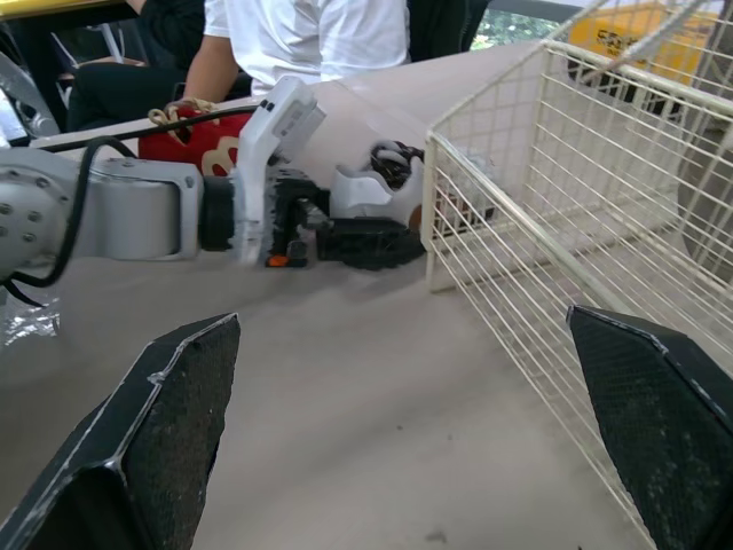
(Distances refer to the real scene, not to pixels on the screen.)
I want to know how far point (65, 198) is from point (637, 230). A rough figure will do. Write numbers in words. Answer: three hundred forty-nine millimetres
Between point (637, 230) and point (252, 25), how much farther out is the latter? A rough figure will do. Write numbers in words. Answer: five hundred twenty-seven millimetres
Between point (507, 375) and point (252, 25), what's the distance? A rough figure will do. Write numbers in words. Answer: eight hundred forty-five millimetres
Estimate how far from the lens point (526, 232) is. A rough figure will do. Write numbers in words. Answer: one hundred ninety millimetres
Point (65, 198) and point (517, 215): which is further from the camera? Answer: point (65, 198)
Need the closer of point (514, 490) and point (507, 375) to the camera. Answer: point (514, 490)
